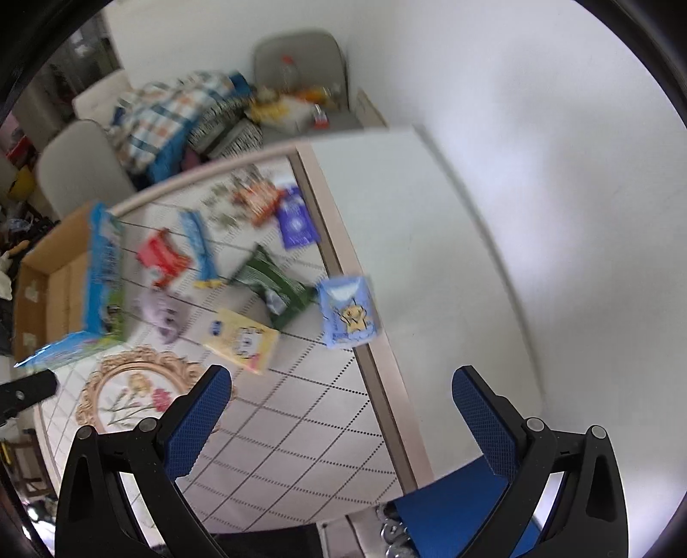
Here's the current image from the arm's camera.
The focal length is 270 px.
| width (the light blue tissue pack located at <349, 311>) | 7.9 cm |
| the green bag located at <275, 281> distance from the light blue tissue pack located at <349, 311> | 11.6 cm |
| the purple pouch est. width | 5.6 cm |
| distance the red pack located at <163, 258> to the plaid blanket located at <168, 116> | 74.5 cm |
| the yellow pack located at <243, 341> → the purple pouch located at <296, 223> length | 21.9 cm |
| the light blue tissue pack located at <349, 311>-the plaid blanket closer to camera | the light blue tissue pack |
